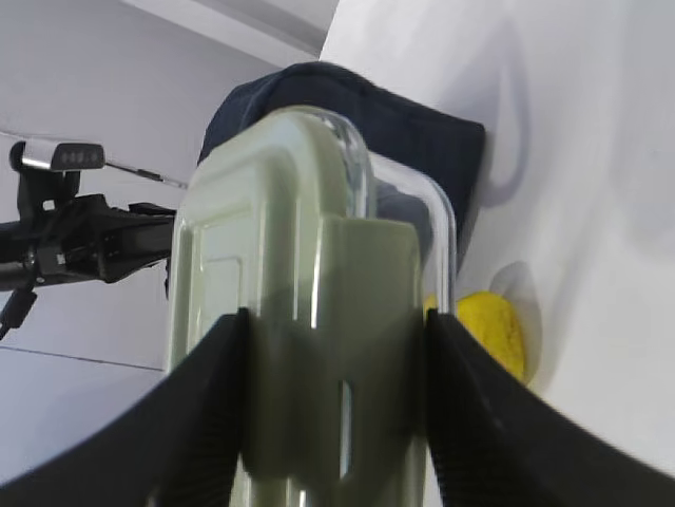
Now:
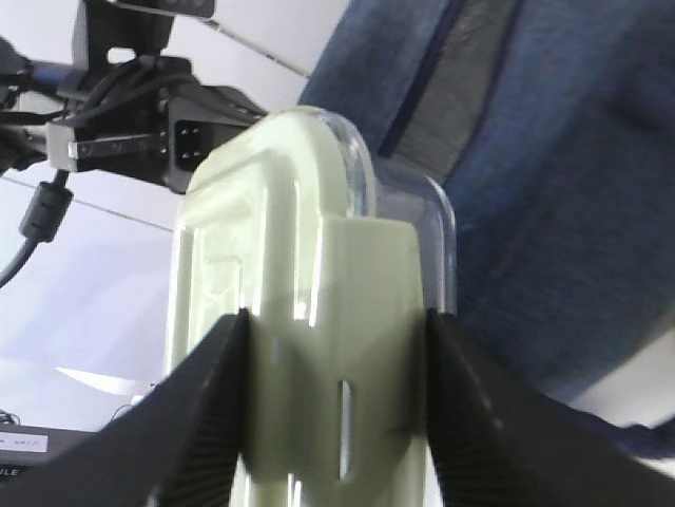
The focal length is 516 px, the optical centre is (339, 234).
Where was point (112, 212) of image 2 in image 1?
[80, 360]
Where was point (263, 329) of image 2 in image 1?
moved
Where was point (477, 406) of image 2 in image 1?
on the gripper
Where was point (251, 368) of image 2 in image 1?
on the gripper
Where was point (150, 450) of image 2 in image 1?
on the gripper
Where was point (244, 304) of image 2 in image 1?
moved
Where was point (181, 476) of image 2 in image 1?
on the gripper
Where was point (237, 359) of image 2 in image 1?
on the gripper
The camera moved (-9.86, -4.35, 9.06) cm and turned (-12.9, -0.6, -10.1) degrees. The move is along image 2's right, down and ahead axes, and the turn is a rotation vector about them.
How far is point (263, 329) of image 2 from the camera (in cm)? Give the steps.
In image 1: it moved, so can't triangulate
Depth ≈ 11.0 cm
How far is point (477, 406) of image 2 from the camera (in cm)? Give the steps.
In image 1: it moves with the camera, so can't triangulate
Depth ≈ 7.9 cm
